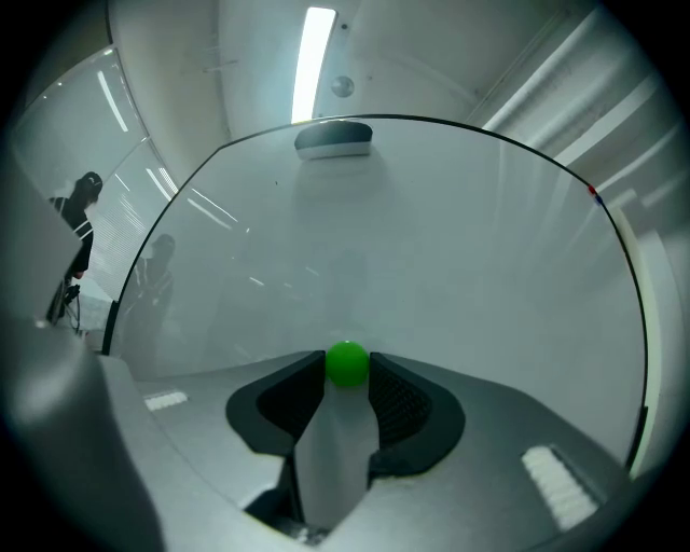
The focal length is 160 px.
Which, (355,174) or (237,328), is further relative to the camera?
(355,174)

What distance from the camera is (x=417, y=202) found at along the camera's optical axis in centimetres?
15.8

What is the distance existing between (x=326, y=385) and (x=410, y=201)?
0.188 metres

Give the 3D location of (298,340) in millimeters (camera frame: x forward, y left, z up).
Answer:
(120, 38, -53)

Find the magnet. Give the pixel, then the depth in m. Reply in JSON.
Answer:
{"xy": [346, 364], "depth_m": 0.107}

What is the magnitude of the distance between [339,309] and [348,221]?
0.290ft

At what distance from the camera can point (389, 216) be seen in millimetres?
155

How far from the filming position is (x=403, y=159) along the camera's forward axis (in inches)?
7.67

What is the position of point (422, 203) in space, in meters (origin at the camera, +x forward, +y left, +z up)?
(0.157, -0.080, 0.075)

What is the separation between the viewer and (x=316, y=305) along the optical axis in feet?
0.424

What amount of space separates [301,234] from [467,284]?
161 mm

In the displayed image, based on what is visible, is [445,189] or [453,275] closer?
[453,275]

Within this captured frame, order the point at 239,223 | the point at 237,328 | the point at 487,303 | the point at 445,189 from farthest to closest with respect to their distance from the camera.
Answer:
the point at 239,223, the point at 445,189, the point at 237,328, the point at 487,303

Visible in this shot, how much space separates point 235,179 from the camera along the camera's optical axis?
24.8 centimetres

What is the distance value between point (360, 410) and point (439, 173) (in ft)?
0.865

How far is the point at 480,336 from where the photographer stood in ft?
0.325

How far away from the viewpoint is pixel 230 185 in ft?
0.793

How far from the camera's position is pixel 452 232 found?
0.138 meters
